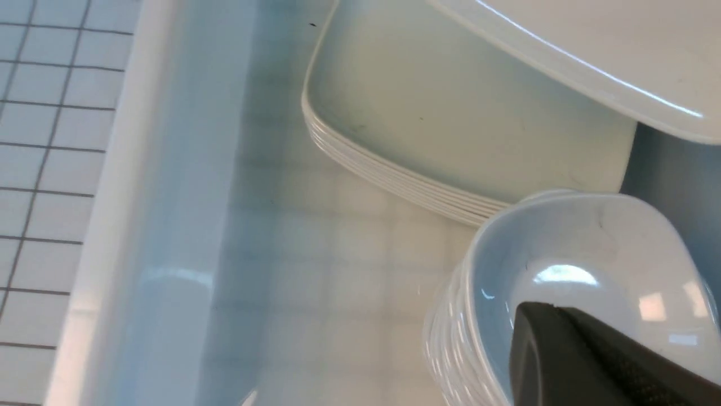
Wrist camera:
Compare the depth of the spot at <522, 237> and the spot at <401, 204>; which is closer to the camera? The spot at <522, 237>.
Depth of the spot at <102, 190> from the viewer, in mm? About 274 millimeters.
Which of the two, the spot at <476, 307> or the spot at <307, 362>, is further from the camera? The spot at <307, 362>.
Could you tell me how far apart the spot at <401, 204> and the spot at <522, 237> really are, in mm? About 158 millimeters.
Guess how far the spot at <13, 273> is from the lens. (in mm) About 389 millimeters.
